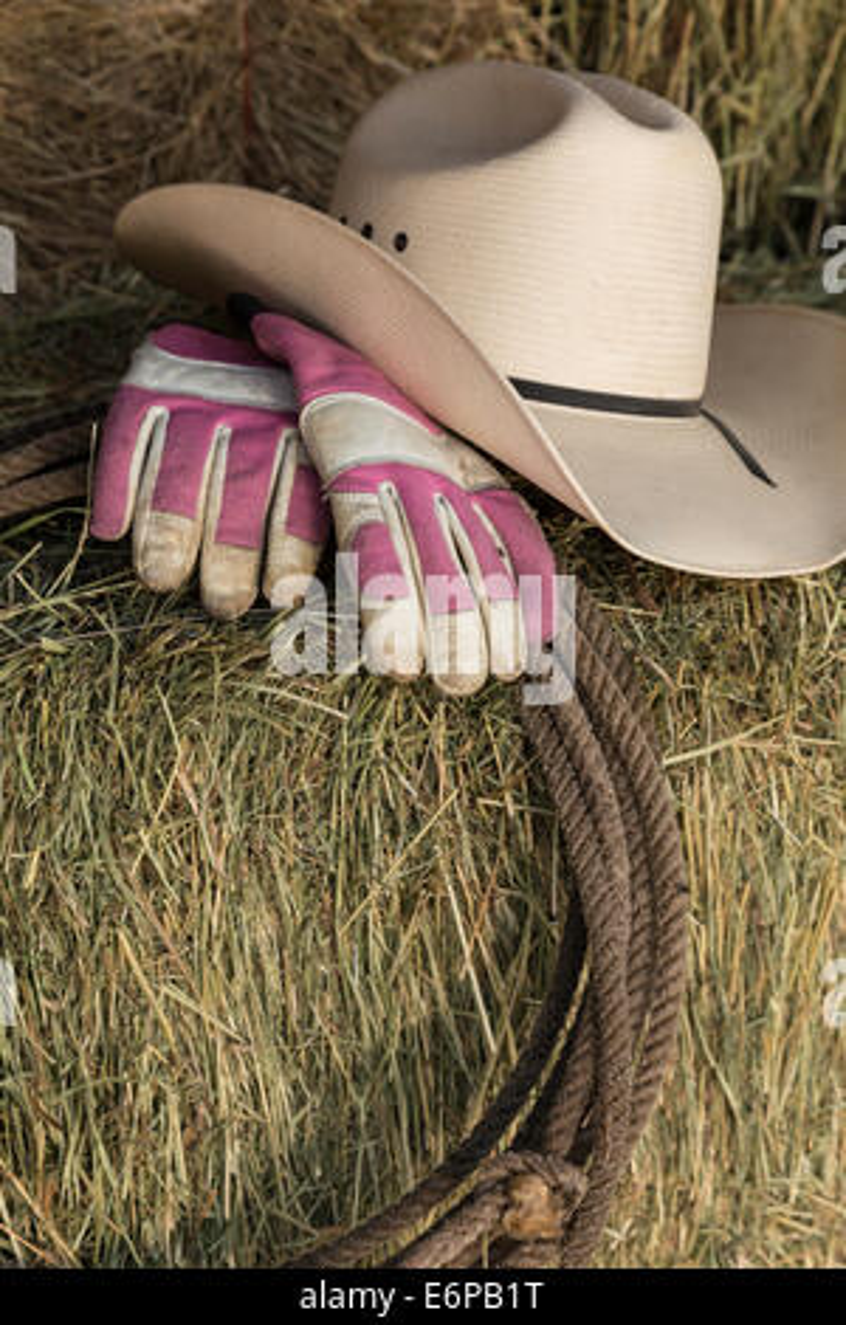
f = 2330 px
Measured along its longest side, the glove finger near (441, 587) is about 99 millimetres.
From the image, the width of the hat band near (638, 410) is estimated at 10 millimetres.
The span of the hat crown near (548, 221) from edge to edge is 149 millimetres.
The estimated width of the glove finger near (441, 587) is 23 millimetres.
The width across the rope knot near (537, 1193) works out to 43 millimetres.
